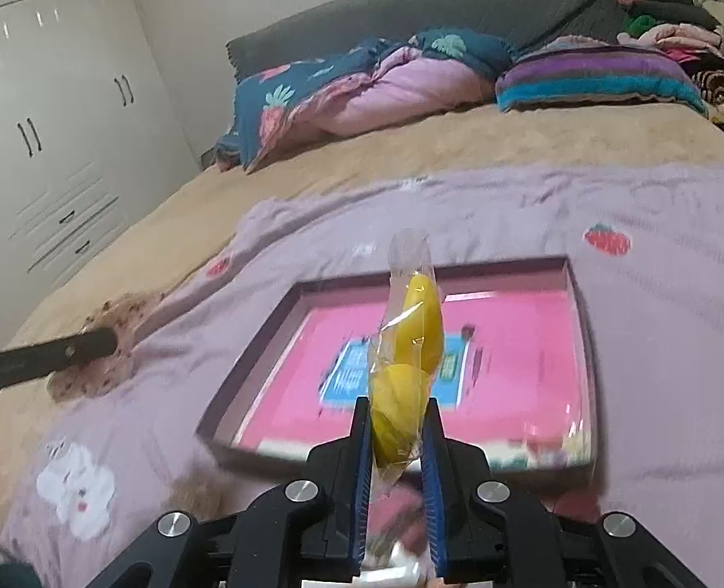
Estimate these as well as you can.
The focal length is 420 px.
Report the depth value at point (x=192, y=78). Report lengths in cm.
About 244.3 centimetres.
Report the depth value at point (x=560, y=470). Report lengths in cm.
About 20.3 centimetres.
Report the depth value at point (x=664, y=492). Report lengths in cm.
About 18.2 centimetres.
